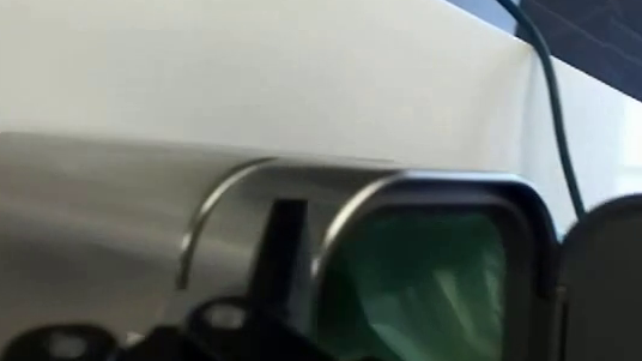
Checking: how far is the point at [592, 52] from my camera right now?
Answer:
287.3 cm
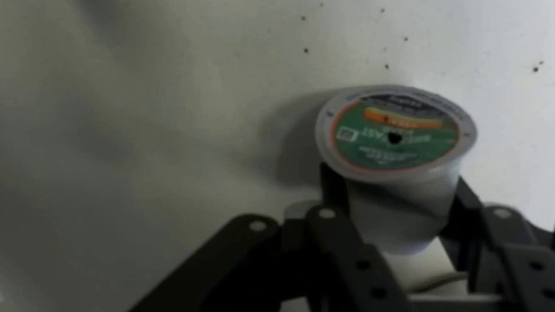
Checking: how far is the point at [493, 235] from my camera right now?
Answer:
11.2 cm
